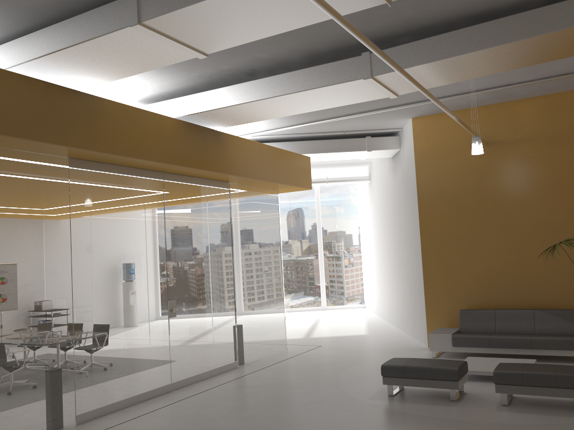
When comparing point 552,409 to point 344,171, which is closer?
point 552,409

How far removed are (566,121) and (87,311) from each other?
8318mm

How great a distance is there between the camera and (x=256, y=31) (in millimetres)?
5340

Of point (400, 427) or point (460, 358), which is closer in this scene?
point (400, 427)

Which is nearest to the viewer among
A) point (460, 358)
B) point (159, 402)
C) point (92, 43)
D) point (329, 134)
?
point (92, 43)

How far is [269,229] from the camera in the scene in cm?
1089

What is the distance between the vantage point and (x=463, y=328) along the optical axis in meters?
9.72

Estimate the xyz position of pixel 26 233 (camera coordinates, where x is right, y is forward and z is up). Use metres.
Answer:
(-2.98, 6.25, -0.21)

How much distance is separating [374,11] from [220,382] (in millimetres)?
5805

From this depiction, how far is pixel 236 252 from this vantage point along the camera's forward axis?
9841 mm

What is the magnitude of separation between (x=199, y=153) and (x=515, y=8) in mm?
4702

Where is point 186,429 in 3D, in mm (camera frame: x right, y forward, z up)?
(-1148, 6216, -2444)

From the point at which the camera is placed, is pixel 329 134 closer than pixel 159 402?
No

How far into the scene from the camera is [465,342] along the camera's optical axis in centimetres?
912

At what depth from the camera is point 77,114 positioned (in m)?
6.42

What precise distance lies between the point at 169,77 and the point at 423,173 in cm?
537

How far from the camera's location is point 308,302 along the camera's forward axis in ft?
60.9

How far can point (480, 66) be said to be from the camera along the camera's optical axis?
6.55 meters

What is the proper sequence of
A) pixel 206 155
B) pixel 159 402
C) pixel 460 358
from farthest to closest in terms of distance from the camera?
pixel 460 358, pixel 206 155, pixel 159 402

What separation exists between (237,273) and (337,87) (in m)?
4.19

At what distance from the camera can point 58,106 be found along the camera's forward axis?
20.3 feet

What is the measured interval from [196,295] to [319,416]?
3.20 meters

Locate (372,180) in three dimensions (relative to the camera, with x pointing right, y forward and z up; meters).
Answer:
(2.48, 15.87, 1.00)
